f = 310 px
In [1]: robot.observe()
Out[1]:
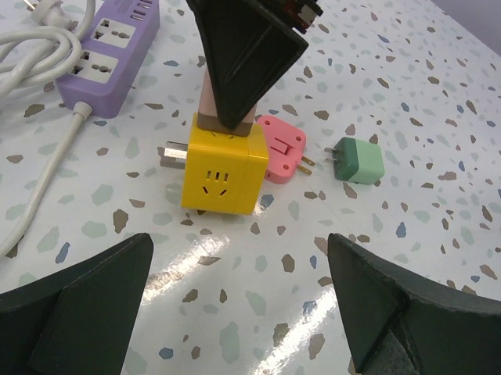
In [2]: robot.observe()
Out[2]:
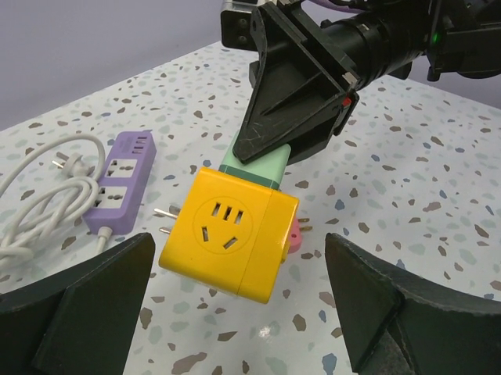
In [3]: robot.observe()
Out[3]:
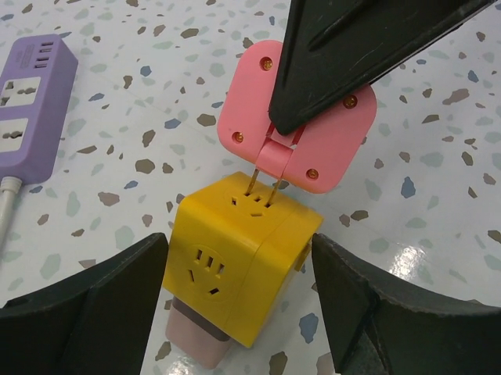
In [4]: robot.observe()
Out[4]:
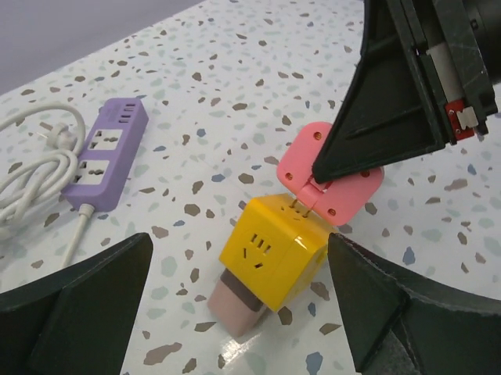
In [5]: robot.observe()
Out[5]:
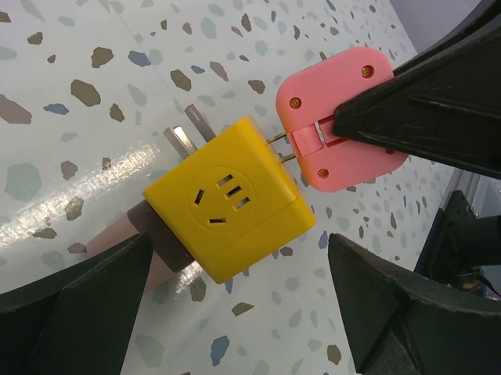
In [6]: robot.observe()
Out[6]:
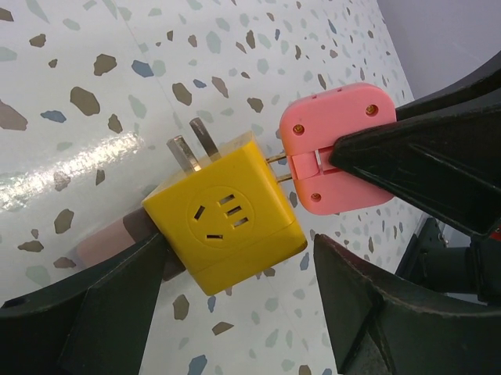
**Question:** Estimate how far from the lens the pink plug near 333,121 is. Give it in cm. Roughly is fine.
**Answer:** ~15 centimeters.

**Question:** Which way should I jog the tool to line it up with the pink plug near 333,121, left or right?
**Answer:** Right.

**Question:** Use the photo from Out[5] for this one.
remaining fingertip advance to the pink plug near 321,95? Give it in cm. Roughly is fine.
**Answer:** ~5 centimeters.

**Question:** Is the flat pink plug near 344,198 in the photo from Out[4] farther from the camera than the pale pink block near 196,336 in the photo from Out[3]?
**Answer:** Yes.

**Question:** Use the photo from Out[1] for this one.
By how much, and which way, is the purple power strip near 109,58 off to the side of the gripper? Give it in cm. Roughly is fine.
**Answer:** Left by 13 centimeters.

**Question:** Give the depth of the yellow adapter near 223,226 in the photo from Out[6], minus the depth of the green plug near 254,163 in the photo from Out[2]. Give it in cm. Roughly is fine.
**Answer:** -6 centimeters.

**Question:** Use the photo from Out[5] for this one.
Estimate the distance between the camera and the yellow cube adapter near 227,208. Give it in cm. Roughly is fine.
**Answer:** ~13 centimeters.

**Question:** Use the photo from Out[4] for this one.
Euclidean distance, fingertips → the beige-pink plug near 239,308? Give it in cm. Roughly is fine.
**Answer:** ~11 centimeters.

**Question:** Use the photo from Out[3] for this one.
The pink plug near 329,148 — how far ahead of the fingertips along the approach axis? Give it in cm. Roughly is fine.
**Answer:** ~2 centimeters.

